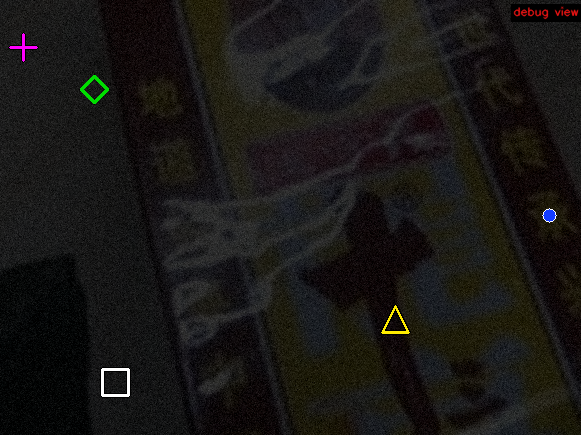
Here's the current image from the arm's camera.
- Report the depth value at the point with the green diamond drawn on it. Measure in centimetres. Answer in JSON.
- {"result_cm": 16.3}
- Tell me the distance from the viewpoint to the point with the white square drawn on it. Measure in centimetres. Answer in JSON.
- {"result_cm": 13.9}
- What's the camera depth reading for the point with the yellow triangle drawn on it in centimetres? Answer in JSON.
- {"result_cm": 11.8}
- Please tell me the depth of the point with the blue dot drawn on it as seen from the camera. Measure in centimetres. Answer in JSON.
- {"result_cm": 12.3}
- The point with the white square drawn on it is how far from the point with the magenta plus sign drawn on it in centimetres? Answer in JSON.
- {"result_cm": 6.5}
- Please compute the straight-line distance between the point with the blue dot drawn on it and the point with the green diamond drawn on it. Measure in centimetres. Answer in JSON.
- {"result_cm": 8.3}
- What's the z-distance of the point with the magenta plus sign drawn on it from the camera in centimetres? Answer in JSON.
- {"result_cm": 16.7}
